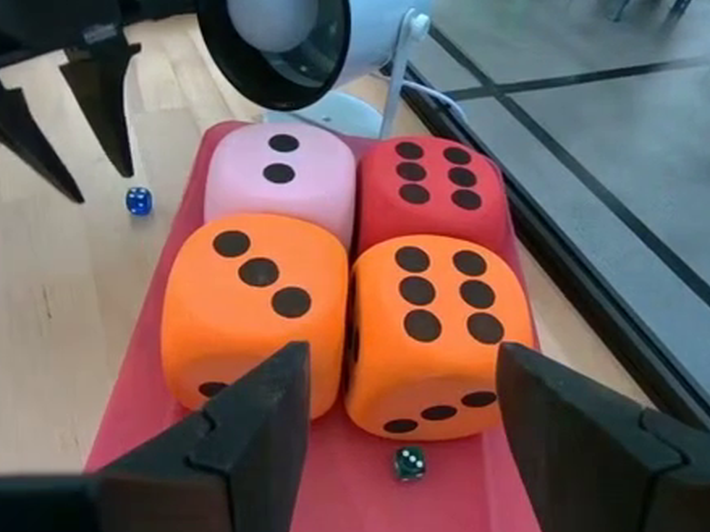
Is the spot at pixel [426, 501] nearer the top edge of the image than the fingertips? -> No.
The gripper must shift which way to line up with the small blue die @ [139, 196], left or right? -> Pretty sure it's left.
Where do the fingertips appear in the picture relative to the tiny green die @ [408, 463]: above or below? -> In the picture, the fingertips are above the tiny green die @ [408, 463].
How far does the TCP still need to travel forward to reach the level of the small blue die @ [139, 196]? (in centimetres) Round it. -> 25 cm forward.
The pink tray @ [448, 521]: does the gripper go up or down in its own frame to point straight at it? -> You'd move down.
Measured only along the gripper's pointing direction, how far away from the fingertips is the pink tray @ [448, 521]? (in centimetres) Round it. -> Around 10 cm to go.
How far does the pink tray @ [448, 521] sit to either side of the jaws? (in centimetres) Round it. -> Estimate: 3 cm to the right.
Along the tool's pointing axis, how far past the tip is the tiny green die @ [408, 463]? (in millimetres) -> About 115 mm along the axis.
